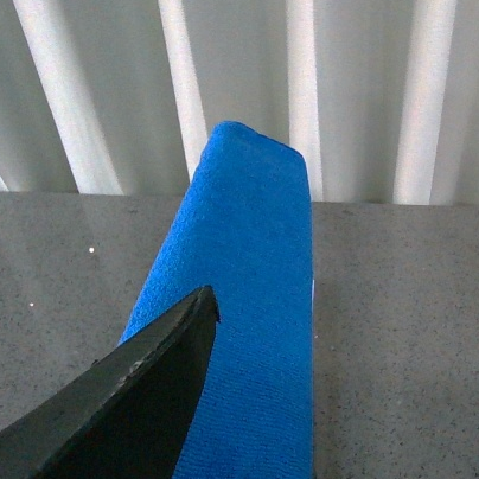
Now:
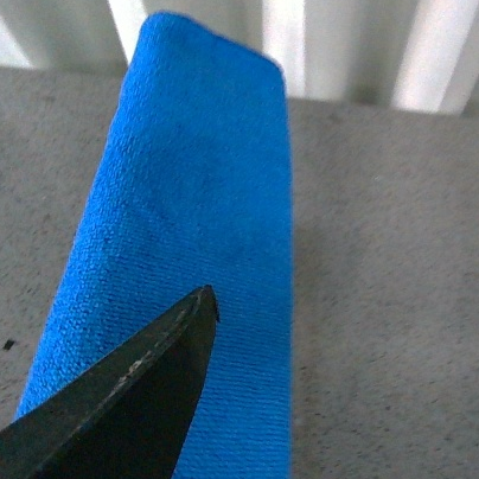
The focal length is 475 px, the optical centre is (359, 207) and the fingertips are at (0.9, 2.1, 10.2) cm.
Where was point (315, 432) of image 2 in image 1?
[338, 419]
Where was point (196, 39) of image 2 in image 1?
[246, 135]
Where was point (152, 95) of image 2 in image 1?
[216, 166]
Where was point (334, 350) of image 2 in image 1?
[352, 362]
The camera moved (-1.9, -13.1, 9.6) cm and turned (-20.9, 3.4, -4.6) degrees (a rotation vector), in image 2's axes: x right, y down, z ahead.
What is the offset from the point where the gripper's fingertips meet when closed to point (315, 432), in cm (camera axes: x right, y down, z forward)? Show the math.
Same point in image 1: (338, 419)
Lens distortion: small
Without the rotation = (338, 419) rotated by (20.9, -3.4, 4.6) degrees = (303, 231)
Disparity in y = 231 − 432 = -201 px
Pixels from centre = 231 − 207 = 24 px
Depth = (focal length × move down − pixels from centre × move ahead) / disparity = (475 × (-13.1) − 24 × 9.6) / (-201) = (-6222.5 − 230.4) / (-201) = -6452.9 / (-201) = 32.1 cm
Right of the camera = (x − centre x) × depth / focal length = (315 − 359) × 32.1 / 475 = -3.0 cm
Down from the camera = (y − centre y) × depth / focal length = (432 − 207) × 32.1 / 475 = 15.2 cm
From the fingertips = (right, down, depth) − fingertips = (-3.0, 15.2, 32.1) − (0.9, 2.1, 10.2) = (-3.9, 13.1, 21.9) cm
Between the fingers? no
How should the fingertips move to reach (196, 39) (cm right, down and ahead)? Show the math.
Same point in image 1: (246, 135)
Lens distortion: small
Without the rotation = (246, 135) rotated by (20.9, -3.4, 4.6) degrees = (212, -77)
Disparity in y = -77 − 39 = -116 px
Pixels from centre = -77 − 207 = -284 px
Depth = (focal length × move down − pixels from centre × move ahead) / disparity = (475 × (-13.1) − (-284) × 9.6) / (-116) = (-6222.5 − (-2726.4)) / (-116) = -3496.1 / (-116) = 30.1 cm
Right of the camera = (x − centre x) × depth / focal length = (196 − 359) × 30.1 / 475 = -10.3 cm
Down from the camera = (y − centre y) × depth / focal length = (39 − 207) × 30.1 / 475 = -10.6 cm
From the fingertips = (right, down, depth) − fingertips = (-10.3, -10.6, 30.1) − (0.9, 2.1, 10.2) = (-11.2, -12.7, 19.9) cm
Between the fingers? no
